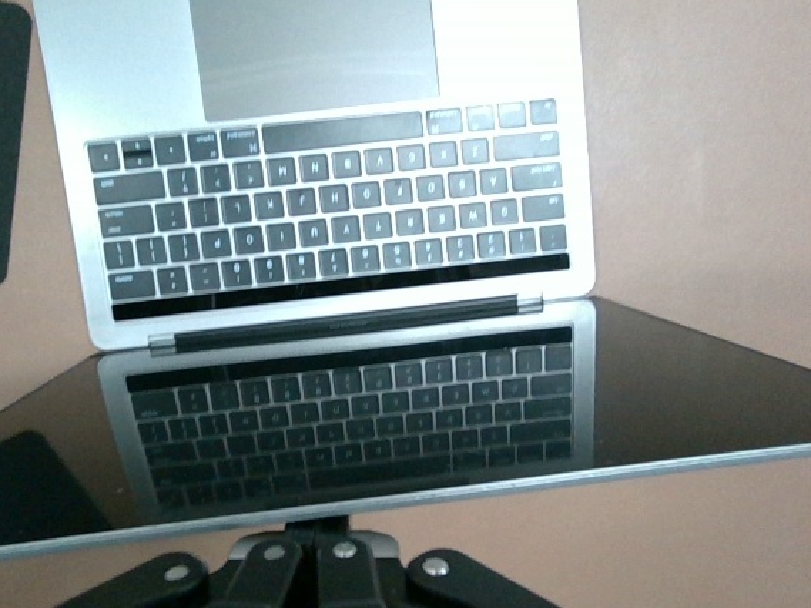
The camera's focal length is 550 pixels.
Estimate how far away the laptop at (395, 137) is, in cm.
31.8
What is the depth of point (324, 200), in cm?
31.9
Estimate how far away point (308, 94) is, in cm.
31.3
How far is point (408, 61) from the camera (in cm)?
31.4
